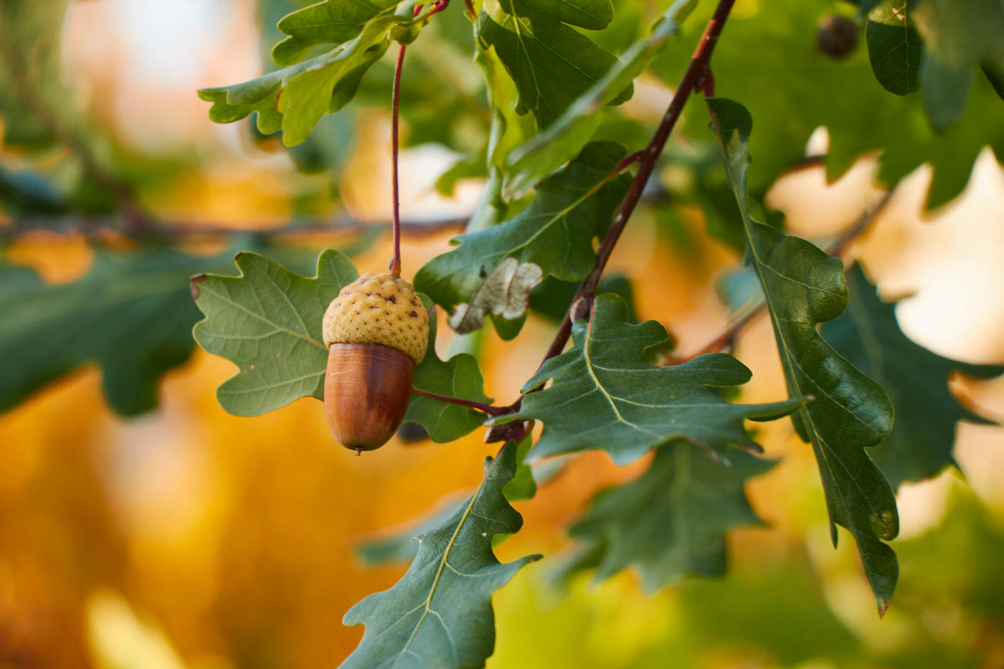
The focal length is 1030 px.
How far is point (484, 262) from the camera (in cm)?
18.6
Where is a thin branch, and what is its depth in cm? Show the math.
Position in the image: (394, 160)
Edges: (394, 274), (417, 7)
Size in the image = √((417 − 394)² + (274 − 7)²) = 268 px
Physical size ≈ 4.4 cm
Distance from the camera = focal length × physical size / size in the image = 1030 × 4.4 / 268 = 16.9 cm
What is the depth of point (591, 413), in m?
0.150
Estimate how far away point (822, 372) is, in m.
0.159
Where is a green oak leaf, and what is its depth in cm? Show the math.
Position in the image: (820, 368)
Edges: (720, 98), (885, 609)
Size in the image = √((885 − 720)² + (609 − 98)²) = 537 px
Physical size ≈ 8.2 cm
Distance from the camera = focal length × physical size / size in the image = 1030 × 8.2 / 537 = 15.7 cm
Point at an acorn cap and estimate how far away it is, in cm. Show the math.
Position in the image: (379, 315)
Edges: (328, 307), (428, 323)
Size in the image = √((428 − 328)² + (323 − 307)²) = 101 px
Physical size ≈ 1.7 cm
Distance from the camera = focal length × physical size / size in the image = 1030 × 1.7 / 101 = 17.3 cm
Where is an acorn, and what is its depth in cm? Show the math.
Position in the image: (373, 358)
Edges: (356, 452), (384, 275)
Size in the image = √((384 − 356)² + (452 − 275)²) = 179 px
Physical size ≈ 2.9 cm
Distance from the camera = focal length × physical size / size in the image = 1030 × 2.9 / 179 = 16.7 cm
